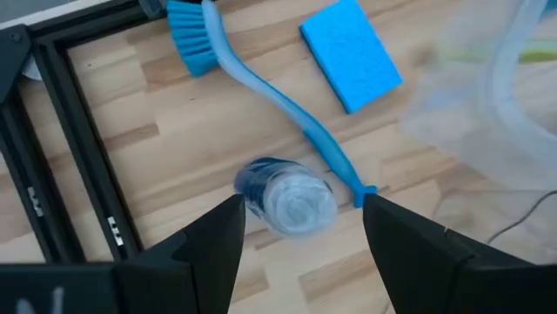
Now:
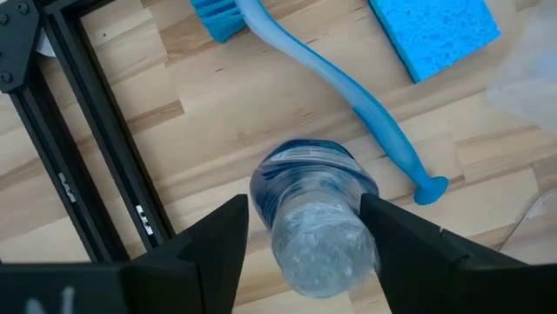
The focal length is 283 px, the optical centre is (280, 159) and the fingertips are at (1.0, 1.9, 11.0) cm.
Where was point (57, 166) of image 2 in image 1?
[28, 180]
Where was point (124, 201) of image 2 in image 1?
[95, 214]
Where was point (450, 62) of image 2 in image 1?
[372, 98]
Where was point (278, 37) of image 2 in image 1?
[244, 74]
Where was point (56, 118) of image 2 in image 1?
[29, 136]
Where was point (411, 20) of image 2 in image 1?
[342, 67]
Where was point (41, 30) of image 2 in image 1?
[30, 56]
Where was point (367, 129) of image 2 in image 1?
[314, 148]
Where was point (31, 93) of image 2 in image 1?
[10, 112]
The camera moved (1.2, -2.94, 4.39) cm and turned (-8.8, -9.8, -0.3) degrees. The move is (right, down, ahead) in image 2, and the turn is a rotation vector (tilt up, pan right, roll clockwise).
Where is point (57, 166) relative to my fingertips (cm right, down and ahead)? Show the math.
Match in image 1: (28, 180)
Lens distortion: small
With the camera's turn undone = (28, 180) rotated by (8.8, 9.8, 0.3) degrees = (104, 135)
Shift in x = 104 - 57 = 47 px
Pixels from centre = 104 - 280 = -176 px
Depth = (focal length · move right - pixels from centre · move ahead) / shift = (283 · 1.2 - (-176) · 4.39) / 47 = (339.6 - (-772.64)) / 47 = 1112.24 / 47 = 23.7 cm
Right of the camera ≈ -19.0 cm
Down from the camera ≈ 0.5 cm
Offset = (right, down, depth) - fingertips = (-19.0, 0.5, 23.7) - (1.0, 1.9, 11.0) = (-20.0, -1.4, 12.7) cm
Between the fingers? no
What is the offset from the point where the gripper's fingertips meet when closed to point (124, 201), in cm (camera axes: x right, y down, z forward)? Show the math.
Match in image 1: (95, 214)
Lens distortion: small
With the camera's turn undone = (95, 214) rotated by (8.8, 9.8, 0.3) degrees = (160, 166)
Shift in x = 160 - 124 = 36 px
Pixels from centre = 160 - 280 = -120 px
Depth = (focal length · move right - pixels from centre · move ahead) / shift = (283 · 1.2 - (-120) · 4.39) / 36 = (339.6 - (-526.8)) / 36 = 866.4 / 36 = 24.1 cm
Right of the camera ≈ -13.5 cm
Down from the camera ≈ 3.6 cm
Offset = (right, down, depth) - fingertips = (-13.5, 3.6, 24.1) - (1.0, 1.9, 11.0) = (-14.5, 1.7, 13.1) cm
Between the fingers? no
